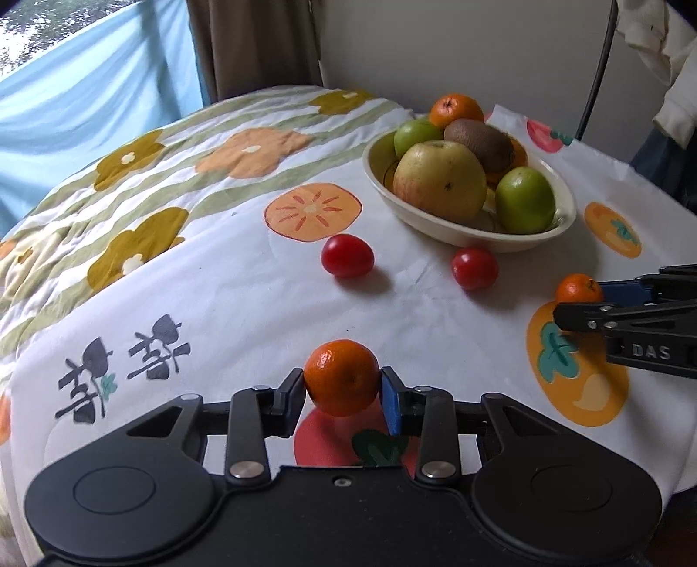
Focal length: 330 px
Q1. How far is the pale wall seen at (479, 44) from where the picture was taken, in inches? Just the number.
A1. 25.6

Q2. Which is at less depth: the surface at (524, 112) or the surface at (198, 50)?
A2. surface at (524, 112)

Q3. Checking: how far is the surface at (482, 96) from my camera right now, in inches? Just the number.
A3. 30.4

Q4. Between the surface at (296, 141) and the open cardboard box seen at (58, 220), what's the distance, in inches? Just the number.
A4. Can't see any open cardboard box

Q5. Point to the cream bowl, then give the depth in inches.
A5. (436, 227), 8.5 inches

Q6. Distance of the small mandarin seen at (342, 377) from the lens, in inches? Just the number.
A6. 5.3

